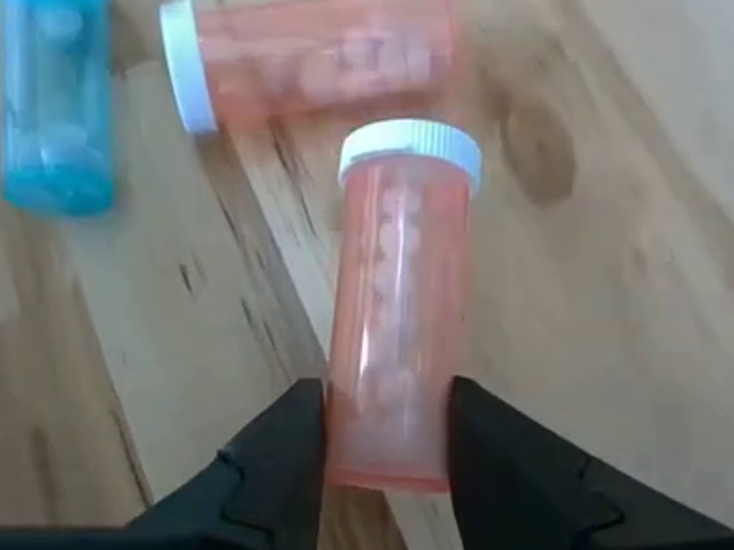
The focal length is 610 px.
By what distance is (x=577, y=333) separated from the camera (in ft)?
0.446

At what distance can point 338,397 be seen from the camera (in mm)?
102

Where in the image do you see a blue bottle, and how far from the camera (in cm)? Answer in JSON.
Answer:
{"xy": [55, 77], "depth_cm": 13.3}

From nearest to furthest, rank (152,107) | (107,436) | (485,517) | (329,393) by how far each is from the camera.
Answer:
(485,517) → (329,393) → (107,436) → (152,107)

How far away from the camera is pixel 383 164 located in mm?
114

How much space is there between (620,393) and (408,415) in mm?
59

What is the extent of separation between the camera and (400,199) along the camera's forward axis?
111 millimetres

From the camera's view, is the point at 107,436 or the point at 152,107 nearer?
the point at 107,436

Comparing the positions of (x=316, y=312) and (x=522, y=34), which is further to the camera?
(x=522, y=34)

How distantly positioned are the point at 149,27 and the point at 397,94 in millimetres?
66

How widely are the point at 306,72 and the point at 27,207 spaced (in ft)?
0.227

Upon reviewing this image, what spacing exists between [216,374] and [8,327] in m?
0.049

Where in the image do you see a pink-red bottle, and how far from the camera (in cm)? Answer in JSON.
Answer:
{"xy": [391, 327], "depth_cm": 10.4}

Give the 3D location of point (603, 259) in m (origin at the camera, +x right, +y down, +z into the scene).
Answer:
(0.053, -0.003, 0.141)

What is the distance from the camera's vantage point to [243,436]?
0.258ft

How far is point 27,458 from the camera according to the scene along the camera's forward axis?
124 mm

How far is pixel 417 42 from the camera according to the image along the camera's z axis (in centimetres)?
14.0

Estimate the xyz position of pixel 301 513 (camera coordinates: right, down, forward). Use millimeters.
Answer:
(-8, 28, 69)

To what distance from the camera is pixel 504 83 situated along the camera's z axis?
0.153 m
